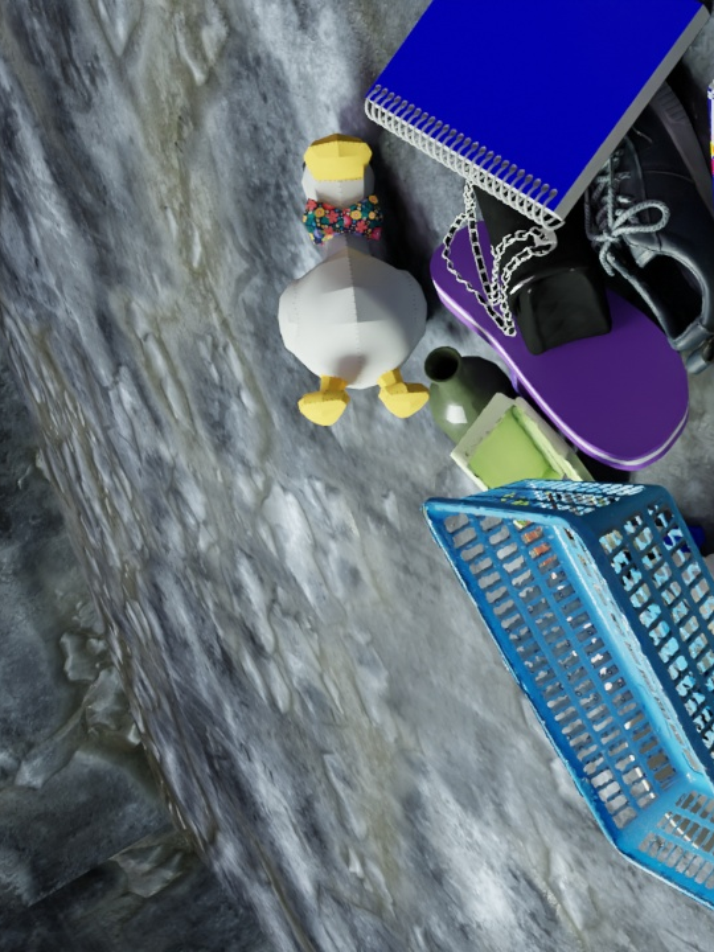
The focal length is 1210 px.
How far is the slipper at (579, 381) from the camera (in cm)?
97.3
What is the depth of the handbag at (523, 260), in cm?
89.0
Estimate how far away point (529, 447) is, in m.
0.979
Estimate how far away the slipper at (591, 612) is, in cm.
111.1
